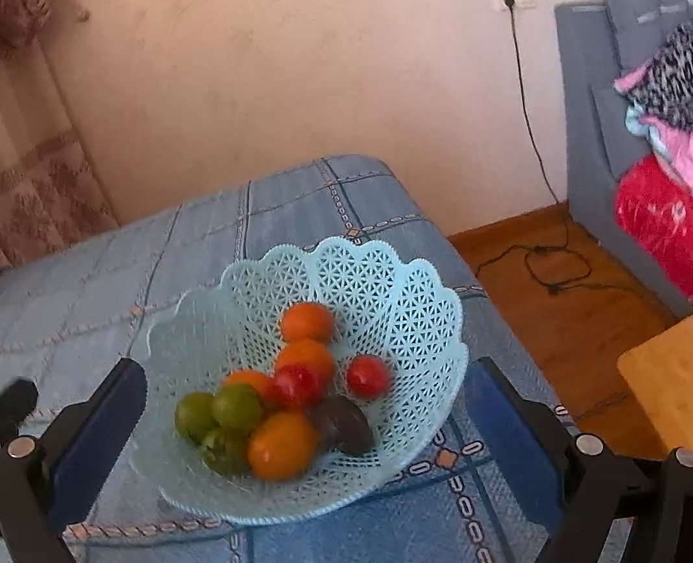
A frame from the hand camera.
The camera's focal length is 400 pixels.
Estimate depth: the surface at (623,191). Measure in mm. Roughly is fine.
Around 1065 mm.
What distance separates the surface at (391,48) from the camera? Measure in mm. Roughly is fine.
Around 1074 mm.
Depth comparison between the surface at (123,70) and the surface at (601,155): which is farther?
The surface at (601,155).
depth from camera for the surface at (261,5)
Measure in mm. Roughly is fine.
Around 940 mm.
how far away is the surface at (567,362) from the camera in this shot
Measure in mm. Roughly is fine.
Around 1016 mm.
How much distance separates the camera from the surface at (488,76)? Measure in mm. Roughly is fine.
Around 1161 mm.
